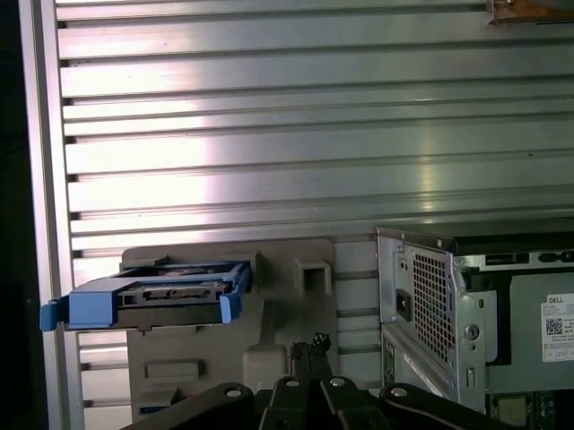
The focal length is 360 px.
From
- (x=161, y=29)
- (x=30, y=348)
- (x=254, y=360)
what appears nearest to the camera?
(x=254, y=360)

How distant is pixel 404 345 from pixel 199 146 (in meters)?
0.274

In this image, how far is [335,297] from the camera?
0.369 metres

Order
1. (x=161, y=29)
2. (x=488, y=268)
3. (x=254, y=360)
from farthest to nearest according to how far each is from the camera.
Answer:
(x=161, y=29)
(x=254, y=360)
(x=488, y=268)

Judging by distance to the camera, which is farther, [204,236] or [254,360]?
[204,236]

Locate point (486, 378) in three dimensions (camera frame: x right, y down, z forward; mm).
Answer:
(122, 97, 214)

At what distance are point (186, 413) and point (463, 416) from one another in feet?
0.243

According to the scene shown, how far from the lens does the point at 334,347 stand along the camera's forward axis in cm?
37.0

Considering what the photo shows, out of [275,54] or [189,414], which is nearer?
[189,414]

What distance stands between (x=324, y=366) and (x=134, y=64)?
0.358 metres

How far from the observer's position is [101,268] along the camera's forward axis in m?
0.368

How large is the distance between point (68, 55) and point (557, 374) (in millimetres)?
499

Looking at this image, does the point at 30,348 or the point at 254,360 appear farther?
the point at 30,348

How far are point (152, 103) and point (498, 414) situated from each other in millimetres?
479

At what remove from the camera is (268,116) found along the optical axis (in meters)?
0.369

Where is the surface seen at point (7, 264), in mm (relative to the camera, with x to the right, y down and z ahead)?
(-912, 149, 1143)

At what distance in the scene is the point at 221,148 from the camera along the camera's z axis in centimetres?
36.8

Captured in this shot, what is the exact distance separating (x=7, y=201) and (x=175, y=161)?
111.3 cm

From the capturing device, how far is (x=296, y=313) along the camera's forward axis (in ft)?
1.206

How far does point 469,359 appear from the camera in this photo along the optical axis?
206mm

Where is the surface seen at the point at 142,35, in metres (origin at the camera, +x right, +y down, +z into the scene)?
(-0.150, -0.190, 0.363)

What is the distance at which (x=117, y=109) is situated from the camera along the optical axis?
365 mm

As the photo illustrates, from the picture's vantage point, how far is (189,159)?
0.368 meters
